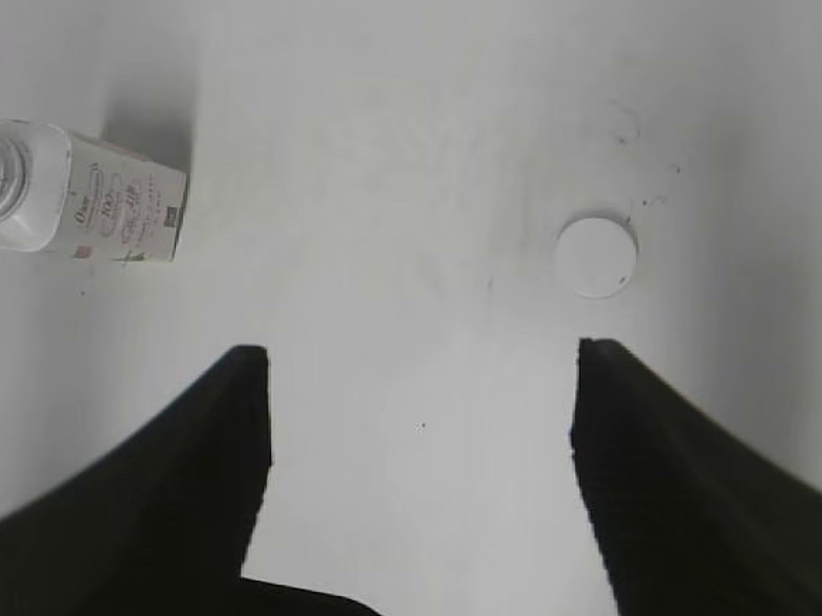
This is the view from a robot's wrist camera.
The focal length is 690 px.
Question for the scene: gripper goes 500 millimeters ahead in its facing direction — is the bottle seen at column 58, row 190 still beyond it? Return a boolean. False
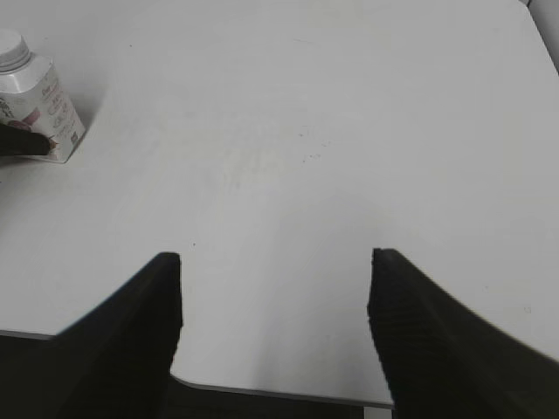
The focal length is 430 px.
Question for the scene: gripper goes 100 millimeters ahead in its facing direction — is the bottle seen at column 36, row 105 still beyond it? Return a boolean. True
